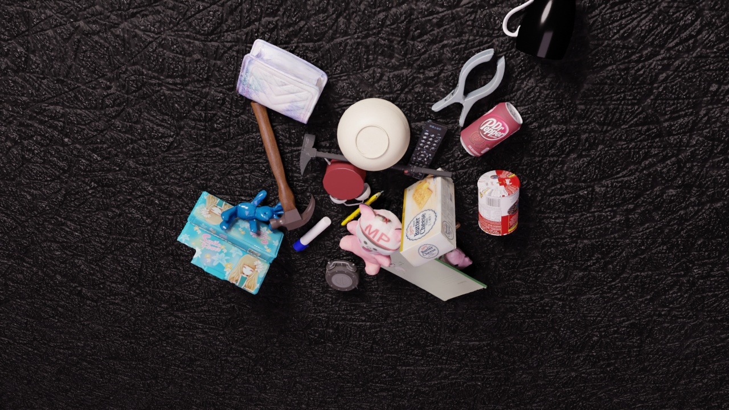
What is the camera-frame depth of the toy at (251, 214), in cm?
126.2
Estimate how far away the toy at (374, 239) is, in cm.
122.3
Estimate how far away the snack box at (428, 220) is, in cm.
111.0
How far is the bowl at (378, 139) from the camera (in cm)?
104.6
